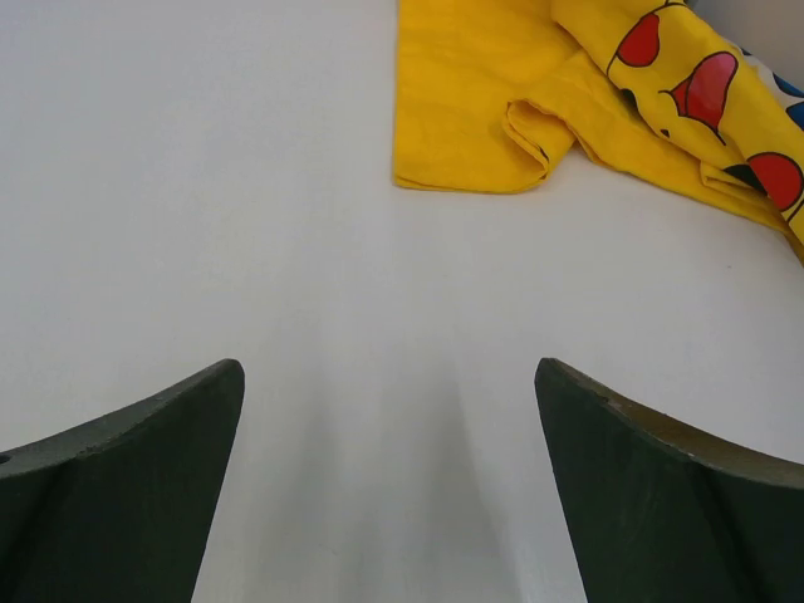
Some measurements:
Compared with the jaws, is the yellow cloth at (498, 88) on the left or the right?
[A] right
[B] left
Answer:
[A]
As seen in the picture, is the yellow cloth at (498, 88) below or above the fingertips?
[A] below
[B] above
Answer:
[B]
